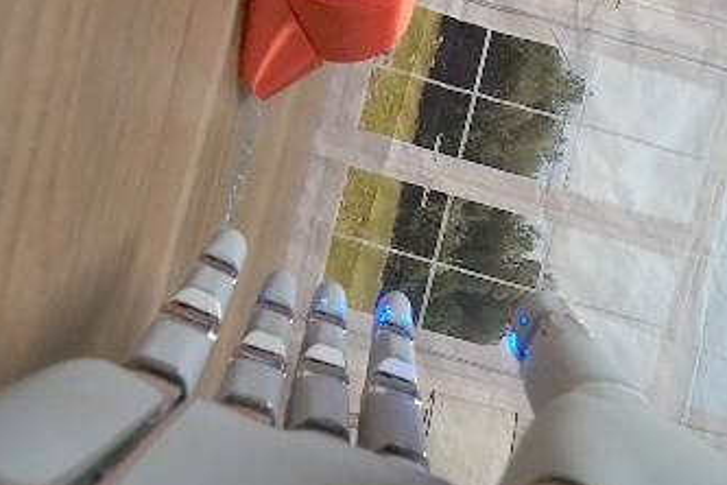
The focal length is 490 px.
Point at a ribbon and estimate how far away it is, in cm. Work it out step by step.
Location: (319, 18)
Edge pixels: (249, 2), (415, 2)
Apparent size = 415 - 249 = 166 px
True size ≈ 8.7 cm
Distance from the camera = focal length * true size / apparent size = 490 * 8.7 / 166 = 25.7 cm
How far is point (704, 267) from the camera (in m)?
0.595
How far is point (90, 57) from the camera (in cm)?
14.5
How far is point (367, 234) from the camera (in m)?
0.583
